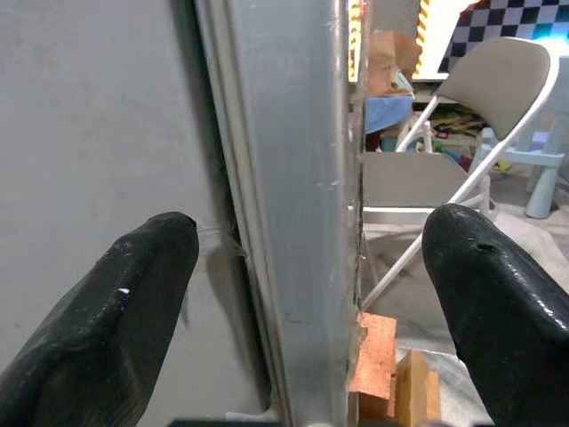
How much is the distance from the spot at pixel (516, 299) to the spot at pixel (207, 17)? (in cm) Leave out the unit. 9.2
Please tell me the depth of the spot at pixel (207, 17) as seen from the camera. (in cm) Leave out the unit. 8.9
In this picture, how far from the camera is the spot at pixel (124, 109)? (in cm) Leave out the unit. 10.7
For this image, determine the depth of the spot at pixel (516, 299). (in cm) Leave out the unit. 6.4
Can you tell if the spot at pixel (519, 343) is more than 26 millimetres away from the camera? Yep.
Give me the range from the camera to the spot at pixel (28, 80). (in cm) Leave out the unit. 10.2
